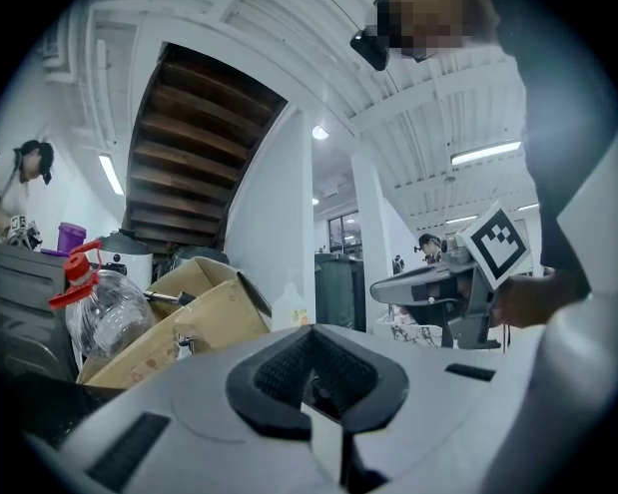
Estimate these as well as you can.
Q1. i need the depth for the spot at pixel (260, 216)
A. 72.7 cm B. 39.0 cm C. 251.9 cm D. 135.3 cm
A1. D

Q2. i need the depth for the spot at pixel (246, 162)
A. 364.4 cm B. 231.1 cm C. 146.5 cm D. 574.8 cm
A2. C

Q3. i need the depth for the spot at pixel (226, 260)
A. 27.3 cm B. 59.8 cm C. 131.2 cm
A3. C

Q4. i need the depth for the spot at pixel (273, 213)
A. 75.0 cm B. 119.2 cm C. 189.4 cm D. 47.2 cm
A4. B

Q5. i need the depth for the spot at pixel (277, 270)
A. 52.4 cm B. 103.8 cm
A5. B

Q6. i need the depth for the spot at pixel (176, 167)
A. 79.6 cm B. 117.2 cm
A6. B

